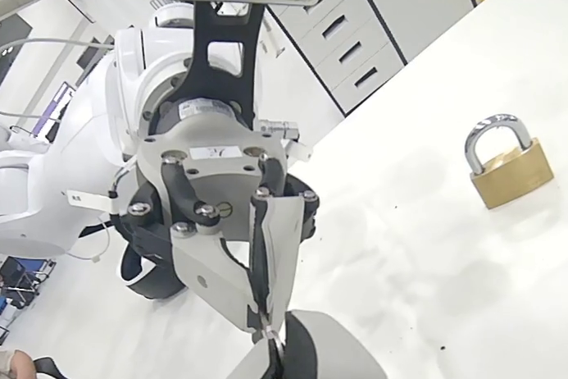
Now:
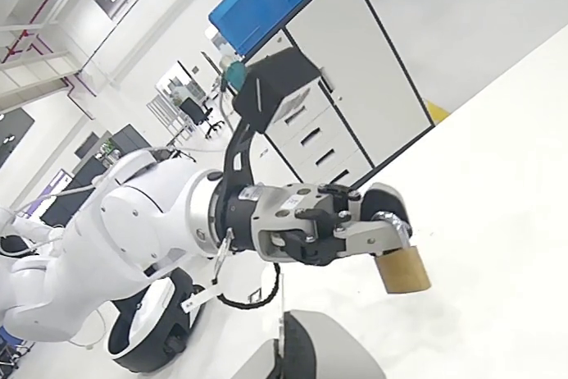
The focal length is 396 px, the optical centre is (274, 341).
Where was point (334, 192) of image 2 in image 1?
moved
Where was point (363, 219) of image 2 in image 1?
moved
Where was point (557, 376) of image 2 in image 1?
out of view
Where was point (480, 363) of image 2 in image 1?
out of view
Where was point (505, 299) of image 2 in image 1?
out of view
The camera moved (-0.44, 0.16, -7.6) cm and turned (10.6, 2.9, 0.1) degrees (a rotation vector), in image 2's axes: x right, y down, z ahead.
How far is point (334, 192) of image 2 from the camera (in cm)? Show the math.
In image 1: it moved, so can't triangulate
Depth ≈ 31.2 cm
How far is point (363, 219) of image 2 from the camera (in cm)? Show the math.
In image 1: it moved, so can't triangulate
Depth ≈ 30.5 cm
